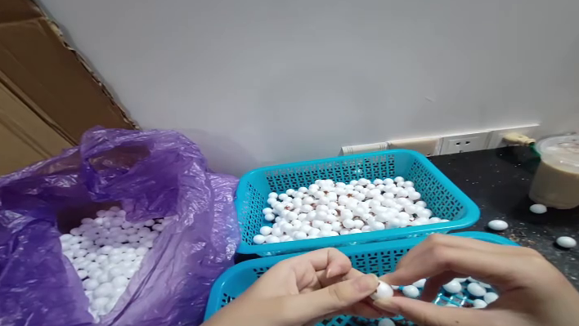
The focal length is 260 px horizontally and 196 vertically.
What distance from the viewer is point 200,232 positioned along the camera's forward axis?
0.743 feet

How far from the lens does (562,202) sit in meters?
0.307

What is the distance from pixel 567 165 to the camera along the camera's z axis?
264 mm

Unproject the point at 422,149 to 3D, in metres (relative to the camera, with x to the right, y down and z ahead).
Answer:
(0.247, -0.033, 0.473)

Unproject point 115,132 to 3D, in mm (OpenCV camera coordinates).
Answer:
(-224, -51, 366)

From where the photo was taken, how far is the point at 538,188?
1.036ft

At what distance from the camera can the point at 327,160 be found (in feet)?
1.399

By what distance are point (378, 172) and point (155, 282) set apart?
0.354 m

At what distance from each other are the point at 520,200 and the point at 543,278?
11.79 inches

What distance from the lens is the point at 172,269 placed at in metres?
0.209

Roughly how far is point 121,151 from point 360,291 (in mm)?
428

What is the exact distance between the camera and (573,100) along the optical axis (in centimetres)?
43.8

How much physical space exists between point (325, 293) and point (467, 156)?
467 millimetres

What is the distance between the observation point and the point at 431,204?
13.21 inches

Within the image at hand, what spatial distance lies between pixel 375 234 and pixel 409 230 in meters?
0.039

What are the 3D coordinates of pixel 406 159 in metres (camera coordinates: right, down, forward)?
(0.185, -0.007, 0.404)

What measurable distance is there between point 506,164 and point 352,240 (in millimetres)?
345

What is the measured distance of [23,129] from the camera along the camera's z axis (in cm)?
42.1
